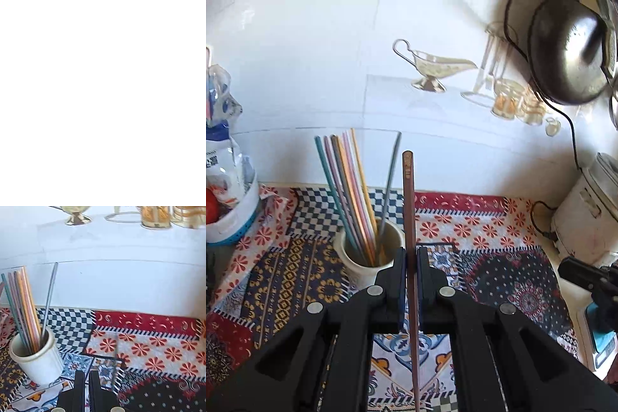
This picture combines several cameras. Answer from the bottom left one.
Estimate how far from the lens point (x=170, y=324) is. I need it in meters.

0.384 m.

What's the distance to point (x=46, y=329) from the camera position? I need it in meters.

0.332 m.

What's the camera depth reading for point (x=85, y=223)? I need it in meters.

0.320 m.

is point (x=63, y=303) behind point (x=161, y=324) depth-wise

Yep.

